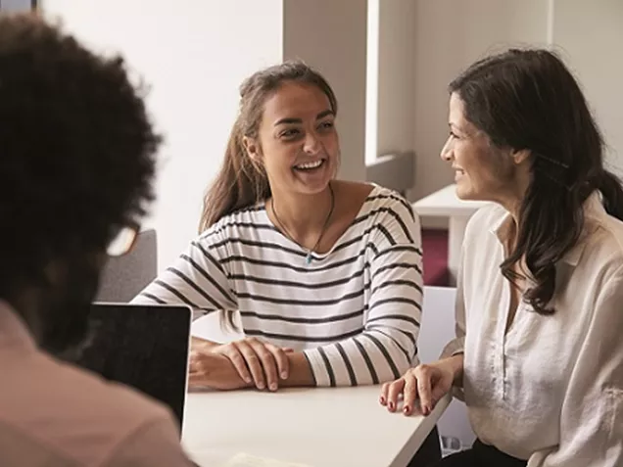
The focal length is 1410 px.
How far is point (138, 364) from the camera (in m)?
1.801
